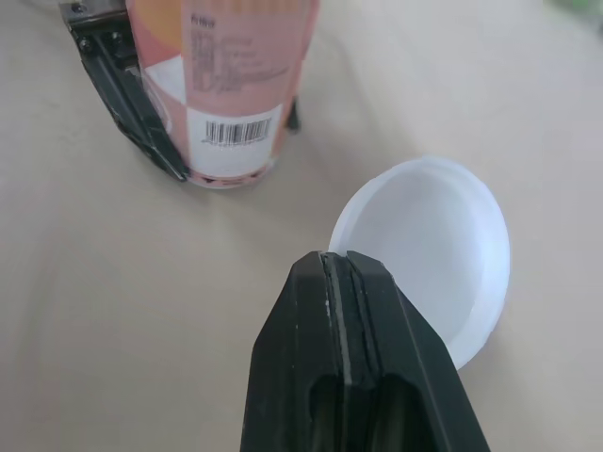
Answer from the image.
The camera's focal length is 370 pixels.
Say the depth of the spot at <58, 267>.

13.8 cm from the camera.

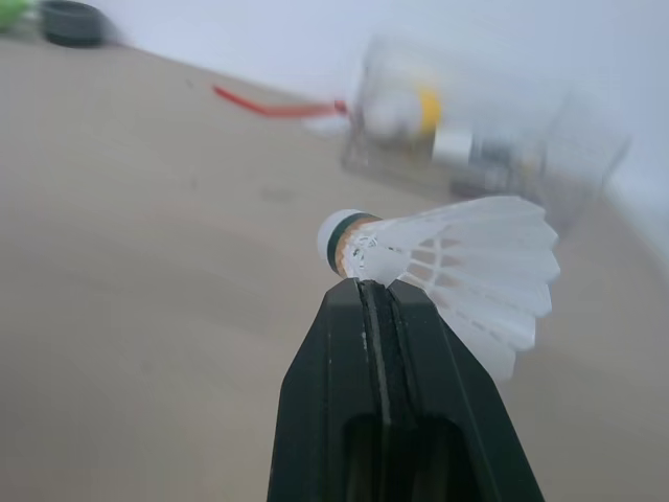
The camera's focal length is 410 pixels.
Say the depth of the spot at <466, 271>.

12.4 cm from the camera.

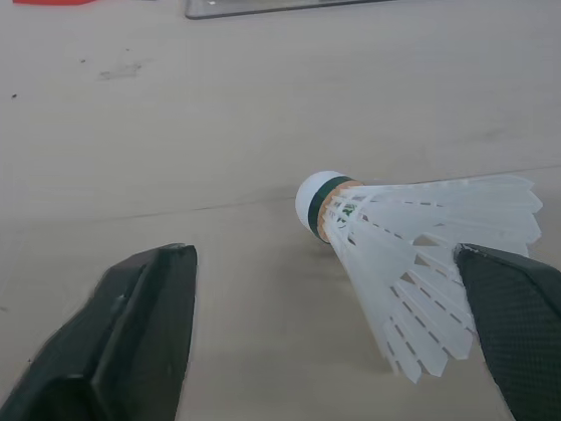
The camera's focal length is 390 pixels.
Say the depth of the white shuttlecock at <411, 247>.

12.3 cm from the camera.

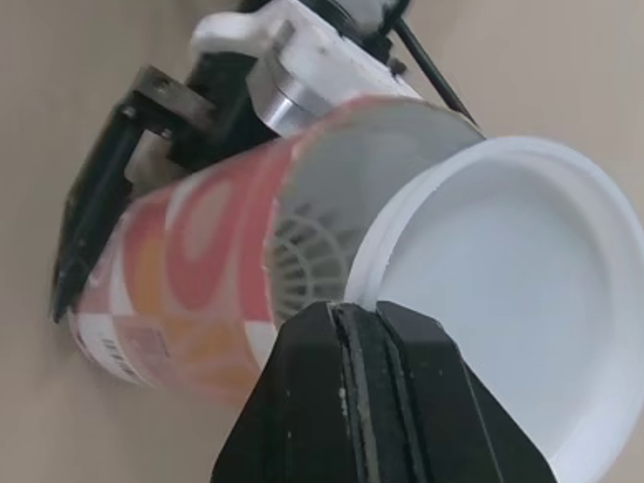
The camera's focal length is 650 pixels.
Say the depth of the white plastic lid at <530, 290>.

12.0 cm from the camera.

